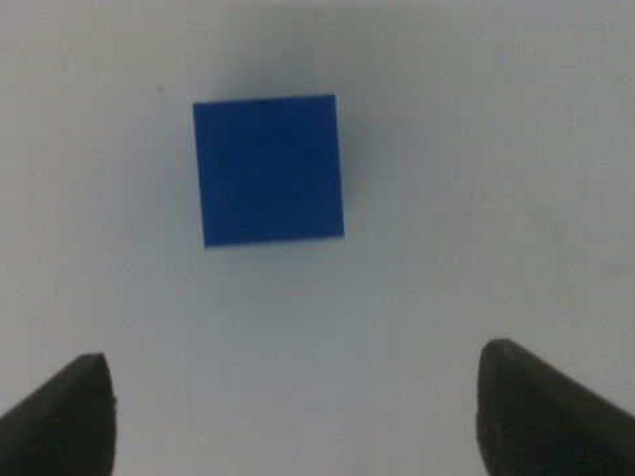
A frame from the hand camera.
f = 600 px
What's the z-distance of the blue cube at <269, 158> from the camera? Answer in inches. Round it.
8

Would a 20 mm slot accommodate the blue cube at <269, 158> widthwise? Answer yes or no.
No.

